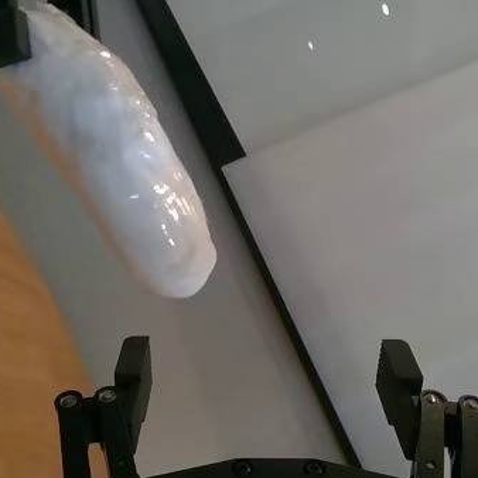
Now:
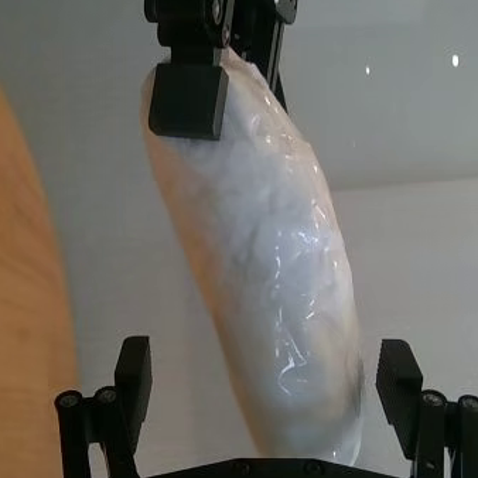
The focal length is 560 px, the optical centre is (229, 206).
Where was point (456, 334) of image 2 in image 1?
[407, 231]
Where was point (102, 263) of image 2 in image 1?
[84, 274]
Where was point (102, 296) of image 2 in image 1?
[91, 301]
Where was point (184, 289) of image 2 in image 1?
hidden
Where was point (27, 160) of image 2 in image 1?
out of view
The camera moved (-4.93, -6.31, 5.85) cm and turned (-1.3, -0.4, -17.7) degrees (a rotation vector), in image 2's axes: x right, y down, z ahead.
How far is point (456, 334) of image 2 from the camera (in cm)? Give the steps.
In image 1: (407, 231)
Lens distortion: small
With the camera's turn undone = (407, 231) rotated by (1.3, 0.4, 17.7) degrees = (397, 272)
Parallax in y = 272 − 334 = -62 px
Pixels from centre = 272 − 206 = 66 px
Depth = (focal length × move down − pixels from centre × move ahead) / parallax = (560 × (-6.31) − 66 × 5.85) / (-62) = (-3533.6 − 386.1) / (-62) = -3919.7 / (-62) = 63.2 cm
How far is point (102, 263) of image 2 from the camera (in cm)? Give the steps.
In image 1: (84, 274)
Lens distortion: small
With the camera's turn undone = (84, 274) rotated by (1.3, 0.4, 17.7) degrees = (77, 215)
Parallax in y = 215 − 263 = -48 px
Pixels from centre = 215 − 206 = 9 px
Depth = (focal length × move down − pixels from centre × move ahead) / parallax = (560 × (-6.31) − 9 × 5.85) / (-48) = (-3533.6 − 52.65) / (-48) = -3586.25 / (-48) = 74.7 cm
